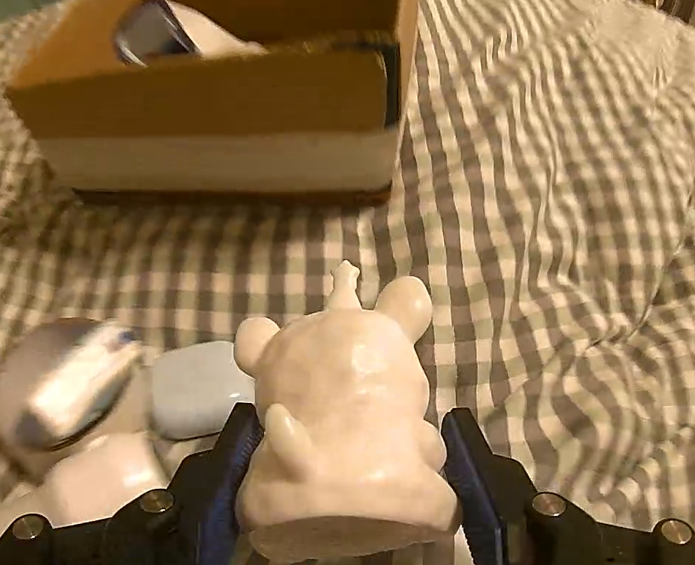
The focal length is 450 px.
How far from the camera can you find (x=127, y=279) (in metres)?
0.23

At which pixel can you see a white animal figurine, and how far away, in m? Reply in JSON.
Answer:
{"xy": [347, 431], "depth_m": 0.085}

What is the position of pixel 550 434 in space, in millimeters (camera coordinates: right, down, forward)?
(79, 58, 155)

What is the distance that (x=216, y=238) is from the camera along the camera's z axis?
23.6 cm

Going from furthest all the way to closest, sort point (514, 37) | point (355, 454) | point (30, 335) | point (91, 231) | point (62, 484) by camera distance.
1. point (514, 37)
2. point (91, 231)
3. point (30, 335)
4. point (62, 484)
5. point (355, 454)

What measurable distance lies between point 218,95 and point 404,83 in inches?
3.20

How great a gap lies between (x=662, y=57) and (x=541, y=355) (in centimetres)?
38.4

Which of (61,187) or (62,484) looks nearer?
(62,484)

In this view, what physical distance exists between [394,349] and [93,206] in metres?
0.25

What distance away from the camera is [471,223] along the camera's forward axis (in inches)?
8.79

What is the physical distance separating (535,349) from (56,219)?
30.0 centimetres

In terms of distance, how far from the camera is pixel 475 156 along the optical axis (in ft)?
0.80

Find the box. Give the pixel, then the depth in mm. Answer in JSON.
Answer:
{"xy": [222, 116], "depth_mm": 190}

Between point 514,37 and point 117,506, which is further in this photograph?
point 514,37

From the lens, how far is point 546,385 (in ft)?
0.57

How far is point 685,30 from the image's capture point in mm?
405

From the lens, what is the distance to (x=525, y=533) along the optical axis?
6.8 centimetres

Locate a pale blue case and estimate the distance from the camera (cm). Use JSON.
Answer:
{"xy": [200, 390], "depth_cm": 18.1}

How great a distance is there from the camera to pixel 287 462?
0.258 feet

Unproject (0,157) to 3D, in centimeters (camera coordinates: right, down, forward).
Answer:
(-30.7, -11.4, 30.2)
